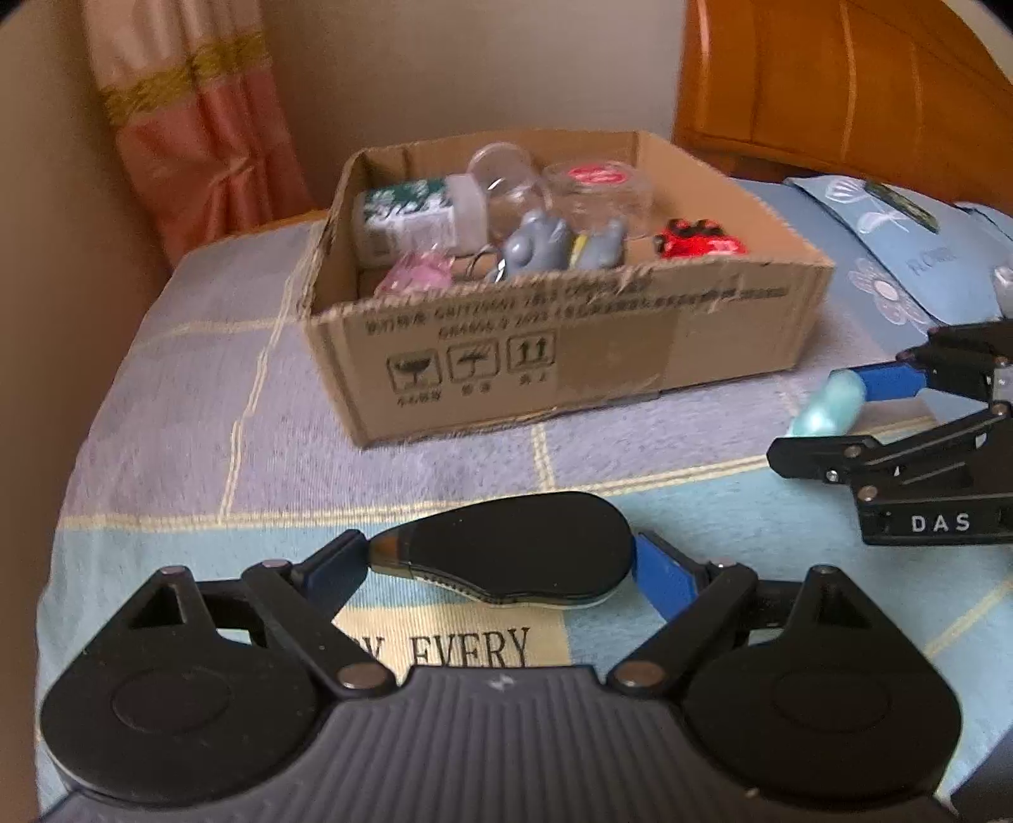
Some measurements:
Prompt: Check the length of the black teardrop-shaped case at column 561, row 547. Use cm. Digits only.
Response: 8

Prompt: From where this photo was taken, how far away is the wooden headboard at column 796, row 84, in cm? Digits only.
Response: 56

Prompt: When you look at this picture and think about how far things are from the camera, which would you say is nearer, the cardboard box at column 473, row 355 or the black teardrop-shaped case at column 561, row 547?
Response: black teardrop-shaped case

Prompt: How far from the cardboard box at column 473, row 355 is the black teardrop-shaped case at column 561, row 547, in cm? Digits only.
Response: 9

